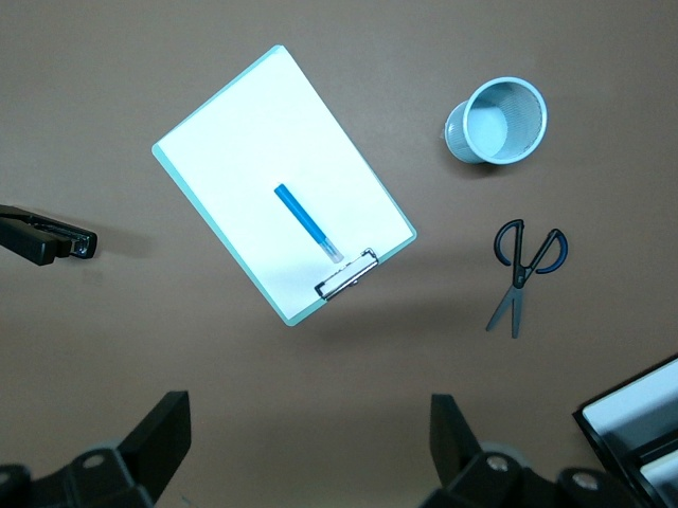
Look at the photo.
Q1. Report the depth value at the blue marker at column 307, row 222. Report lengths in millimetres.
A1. 543mm

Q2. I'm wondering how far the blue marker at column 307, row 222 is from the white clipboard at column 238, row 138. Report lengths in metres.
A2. 0.144m

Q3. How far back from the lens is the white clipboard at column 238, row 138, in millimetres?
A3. 539mm

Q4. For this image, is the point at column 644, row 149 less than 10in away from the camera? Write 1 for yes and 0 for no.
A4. 0

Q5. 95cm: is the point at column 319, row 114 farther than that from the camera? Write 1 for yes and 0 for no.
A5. 0

